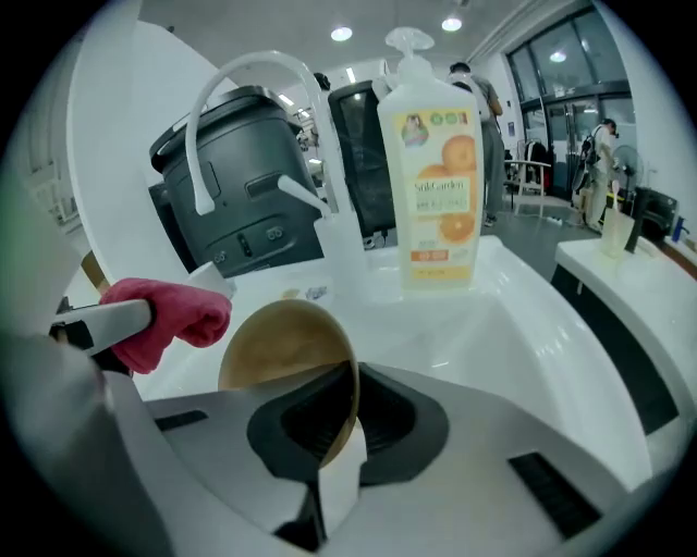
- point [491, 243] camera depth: 23 cm
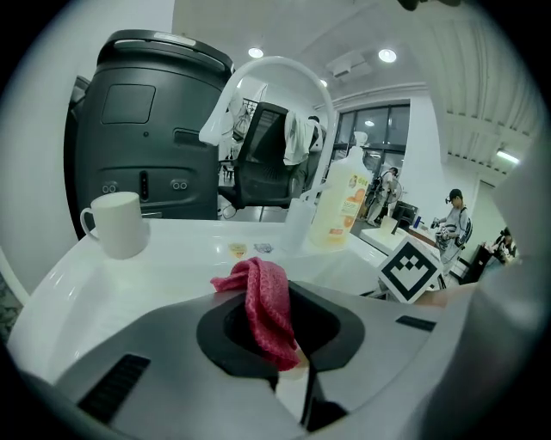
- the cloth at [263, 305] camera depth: 7 cm
